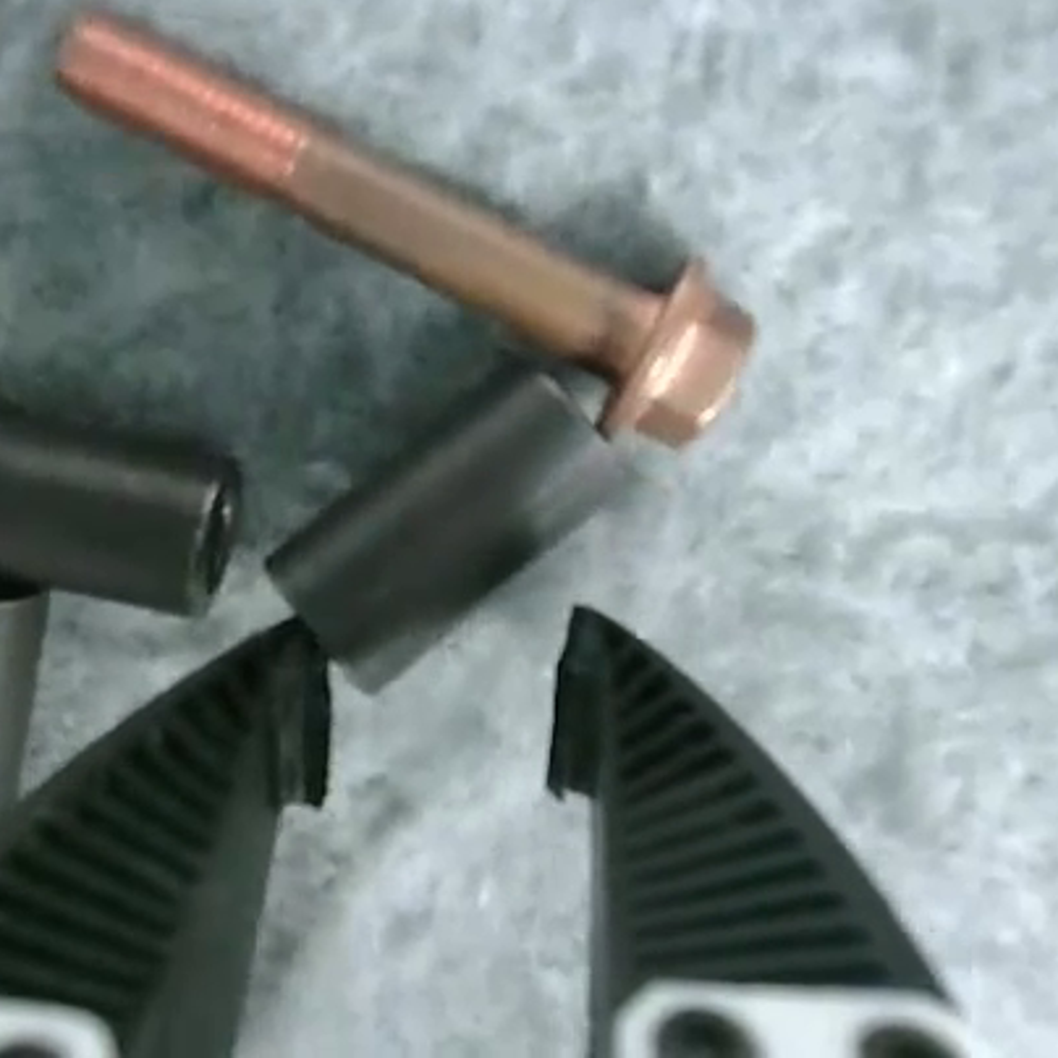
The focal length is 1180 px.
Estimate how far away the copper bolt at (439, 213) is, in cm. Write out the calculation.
Physical span ≈ 7.2 cm
Endpoints: (130, 18), (727, 396)
Span in the image = √((727 − 130)² + (396 − 18)²) = 707 px
Distance from the camera = focal length × physical span / span in the image = 1180 × 7.2 / 707 = 12.0 cm
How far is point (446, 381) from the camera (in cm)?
12.8
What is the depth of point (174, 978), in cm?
8.3
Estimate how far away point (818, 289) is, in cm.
12.3
